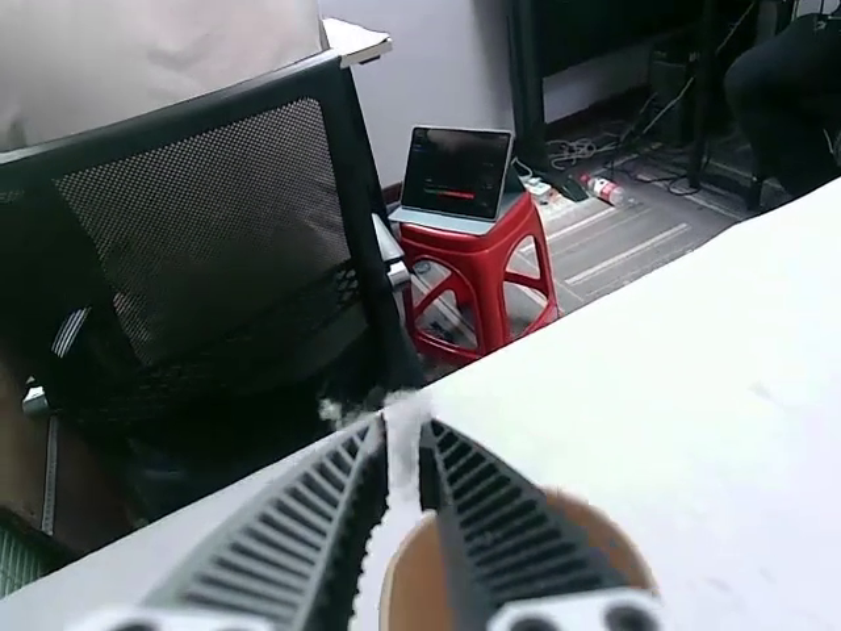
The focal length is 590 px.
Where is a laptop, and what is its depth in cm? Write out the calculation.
Location: (460, 183)
Opposite edges: (406, 170), (522, 187)
Size in the image = √((522 - 406)² + (187 - 170)²) = 117 px
Actual size ≈ 25.9 cm
Depth = focal length · actual size / size in the image = 590 · 25.9 / 117 = 130.6 cm
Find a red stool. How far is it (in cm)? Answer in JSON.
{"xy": [475, 259], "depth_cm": 121.6}
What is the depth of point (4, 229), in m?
0.53
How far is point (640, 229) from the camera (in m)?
1.85
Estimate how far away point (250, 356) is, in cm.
74.7
